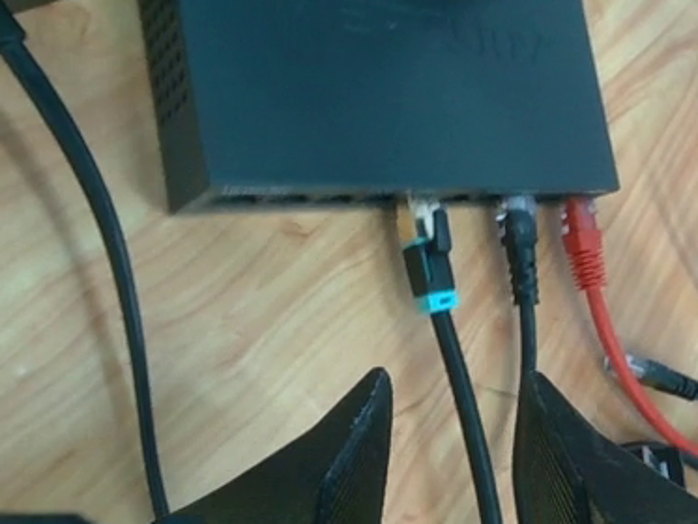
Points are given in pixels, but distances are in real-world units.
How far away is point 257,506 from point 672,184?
0.298m

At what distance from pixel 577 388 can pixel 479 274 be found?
61mm

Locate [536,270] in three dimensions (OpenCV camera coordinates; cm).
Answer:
(6.3, 0.3, 24.0)

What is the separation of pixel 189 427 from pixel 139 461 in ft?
0.046

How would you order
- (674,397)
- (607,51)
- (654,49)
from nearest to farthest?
1. (674,397)
2. (607,51)
3. (654,49)

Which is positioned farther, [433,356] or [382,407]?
[433,356]

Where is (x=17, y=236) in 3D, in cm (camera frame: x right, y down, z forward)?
(-7.3, -0.5, 17.4)

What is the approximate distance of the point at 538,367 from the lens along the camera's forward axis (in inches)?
9.99

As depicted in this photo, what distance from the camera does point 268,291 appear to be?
0.204 meters

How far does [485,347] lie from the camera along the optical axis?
24.2cm

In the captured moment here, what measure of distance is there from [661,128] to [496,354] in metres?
0.160

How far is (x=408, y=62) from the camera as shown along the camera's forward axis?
215 mm

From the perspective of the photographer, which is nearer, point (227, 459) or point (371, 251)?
point (227, 459)

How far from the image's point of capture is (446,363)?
21.7 cm

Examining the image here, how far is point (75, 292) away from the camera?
17.8 centimetres

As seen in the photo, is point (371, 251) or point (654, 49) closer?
point (371, 251)

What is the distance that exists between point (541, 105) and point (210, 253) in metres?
0.123

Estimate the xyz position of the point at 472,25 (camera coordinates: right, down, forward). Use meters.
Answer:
(0.040, -0.076, 0.233)

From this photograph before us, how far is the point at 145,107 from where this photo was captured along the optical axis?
19.7cm

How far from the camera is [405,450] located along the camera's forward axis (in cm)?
21.7

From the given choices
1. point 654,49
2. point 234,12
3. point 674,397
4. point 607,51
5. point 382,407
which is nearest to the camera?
point 382,407

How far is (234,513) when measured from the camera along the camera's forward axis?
0.263 feet

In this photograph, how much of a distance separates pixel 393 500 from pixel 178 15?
0.462ft
